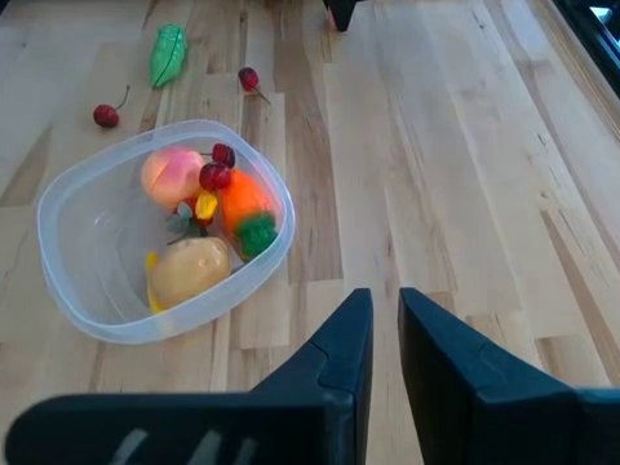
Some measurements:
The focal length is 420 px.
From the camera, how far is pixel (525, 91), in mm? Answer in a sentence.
From the lens, pixel (525, 91) is about 446 mm away.
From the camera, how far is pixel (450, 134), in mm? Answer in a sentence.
From the lens, pixel (450, 134) is about 413 mm away.
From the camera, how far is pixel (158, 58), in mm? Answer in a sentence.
From the lens, pixel (158, 58) is about 480 mm away.
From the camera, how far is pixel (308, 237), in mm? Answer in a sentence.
From the lens, pixel (308, 237) is about 354 mm away.
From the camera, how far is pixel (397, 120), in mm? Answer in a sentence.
From the lens, pixel (397, 120) is about 429 mm away.
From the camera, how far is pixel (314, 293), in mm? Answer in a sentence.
From the lens, pixel (314, 293) is about 324 mm away.
